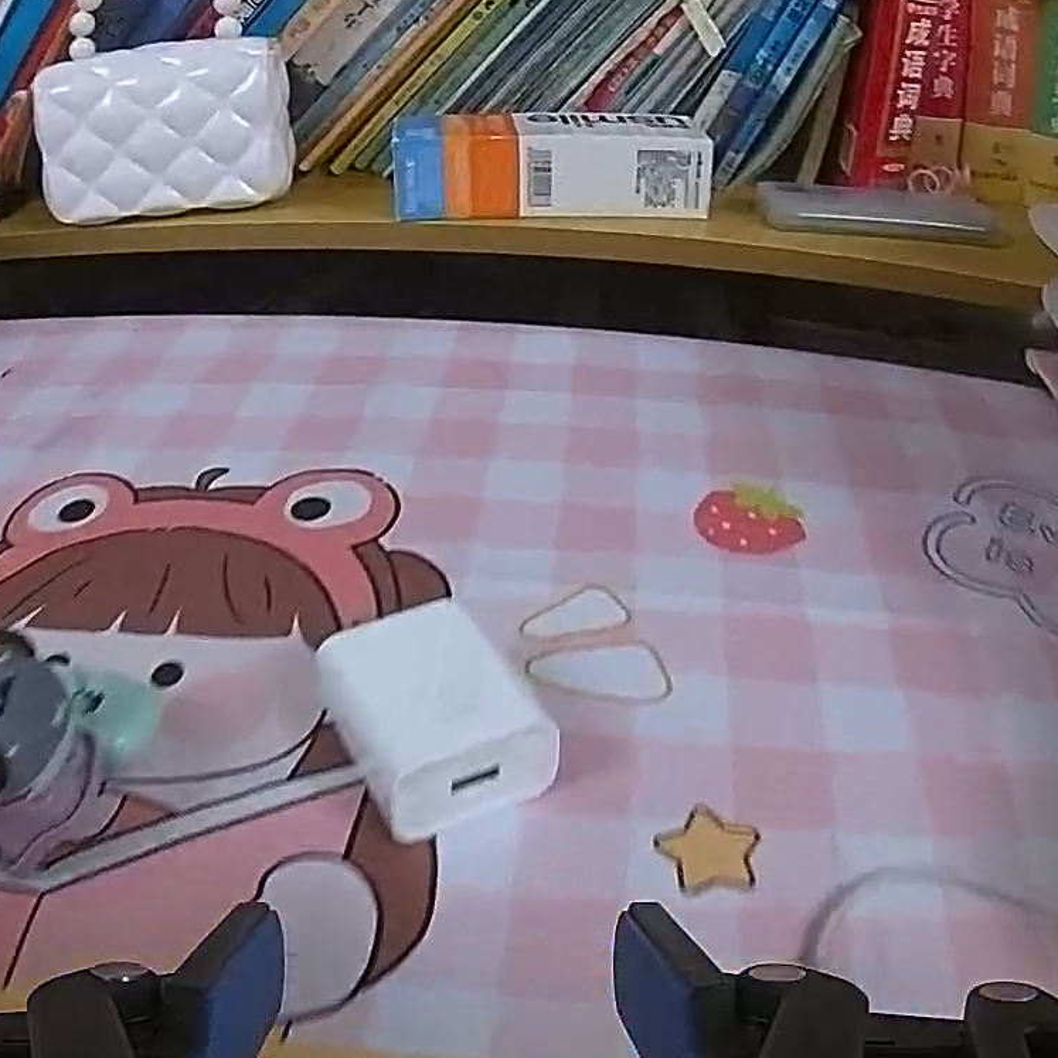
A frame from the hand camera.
> To touch the white charger, would the camera have to travel farther than the white purse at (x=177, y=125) is from it? Return JSON.
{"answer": "no"}
> In a mirror-image copy of this photo, is the white charger to the right or left of the white purse? Return JSON.
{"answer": "left"}
> From the camera's view, which side of the white purse should you push, left or right, to slide it toward the white charger? Return JSON.
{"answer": "left"}
> If you set aside whichever of the white charger and the white purse is farther from the camera, is the white purse what remains? Return JSON.
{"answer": "no"}
> With pixel rows counted downward from the top edge, which has the larger row number, the white purse or the white charger? Return JSON.
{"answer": "the white charger"}
